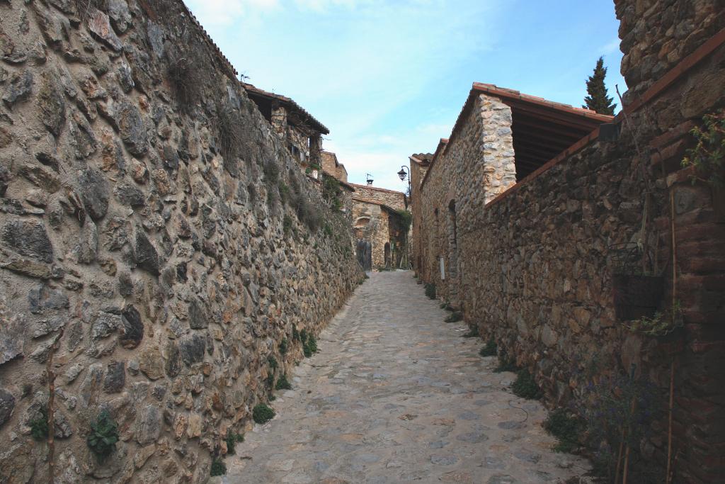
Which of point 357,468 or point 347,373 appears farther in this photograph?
point 347,373

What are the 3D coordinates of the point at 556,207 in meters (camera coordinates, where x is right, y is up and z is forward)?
(1.91, 0.34, 4.30)

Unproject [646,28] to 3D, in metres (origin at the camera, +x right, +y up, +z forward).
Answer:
(1.92, 1.44, 2.94)

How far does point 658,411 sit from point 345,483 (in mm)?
2175

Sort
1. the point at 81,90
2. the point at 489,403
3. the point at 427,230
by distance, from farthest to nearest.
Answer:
the point at 427,230
the point at 489,403
the point at 81,90

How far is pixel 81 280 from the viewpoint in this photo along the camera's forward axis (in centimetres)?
228

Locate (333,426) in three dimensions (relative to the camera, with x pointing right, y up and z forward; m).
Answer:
(-0.29, -1.84, 4.33)

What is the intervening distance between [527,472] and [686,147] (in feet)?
8.03

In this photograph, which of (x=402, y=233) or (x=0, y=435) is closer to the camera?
(x=0, y=435)

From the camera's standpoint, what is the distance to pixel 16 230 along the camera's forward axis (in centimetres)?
194

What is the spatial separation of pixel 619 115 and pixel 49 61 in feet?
11.7

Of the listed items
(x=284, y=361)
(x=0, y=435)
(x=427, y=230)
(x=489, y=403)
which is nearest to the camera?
(x=0, y=435)

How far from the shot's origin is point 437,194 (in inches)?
511

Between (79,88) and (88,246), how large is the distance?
0.92 metres

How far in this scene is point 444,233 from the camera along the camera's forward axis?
11.4 meters

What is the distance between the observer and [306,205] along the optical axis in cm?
817

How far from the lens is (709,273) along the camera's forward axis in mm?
2328

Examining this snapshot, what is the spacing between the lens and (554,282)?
14.6ft

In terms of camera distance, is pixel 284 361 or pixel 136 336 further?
pixel 284 361

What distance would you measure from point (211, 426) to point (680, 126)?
3768mm

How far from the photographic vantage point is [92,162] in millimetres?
2482

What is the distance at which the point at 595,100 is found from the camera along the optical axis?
22.4 m

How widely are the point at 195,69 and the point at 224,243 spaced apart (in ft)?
5.23
